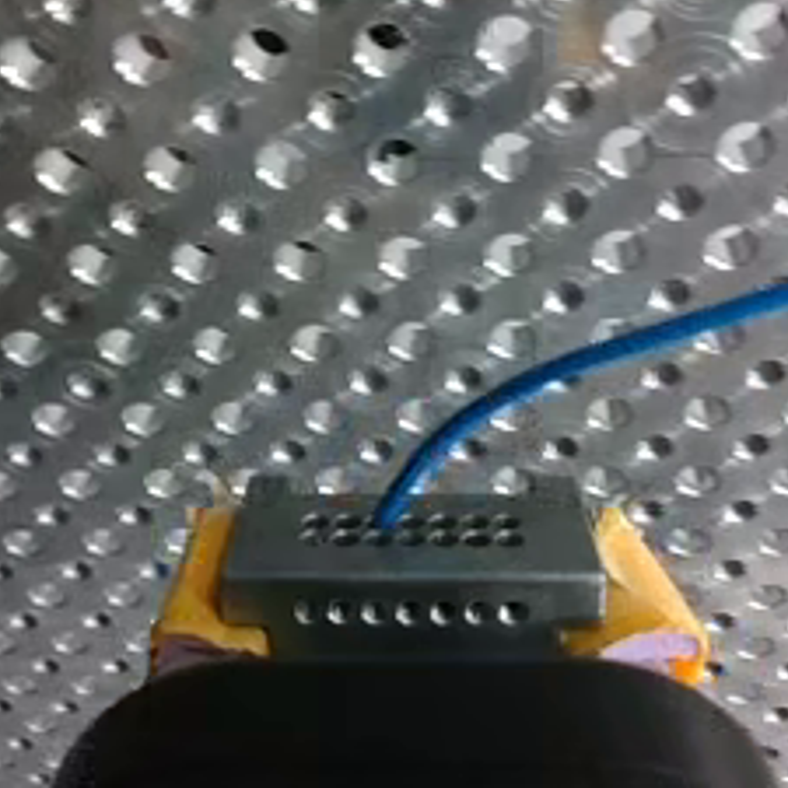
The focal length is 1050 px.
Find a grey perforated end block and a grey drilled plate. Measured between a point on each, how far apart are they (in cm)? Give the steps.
Grey perforated end block: pixel (478, 576), depth ≈ 11.0 cm
Grey drilled plate: pixel (96, 246), depth ≈ 20.0 cm
Offset in the image plane ≈ 8.0 cm
Depth offset = 20.0 - 11.0 = 9.0 cm
Distance = √(offset in the image plane² + depth offset²) = √(8.0² + 9.0²) = 12.0 cm
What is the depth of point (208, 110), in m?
0.181
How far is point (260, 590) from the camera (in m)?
0.110
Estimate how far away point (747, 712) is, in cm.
28.7
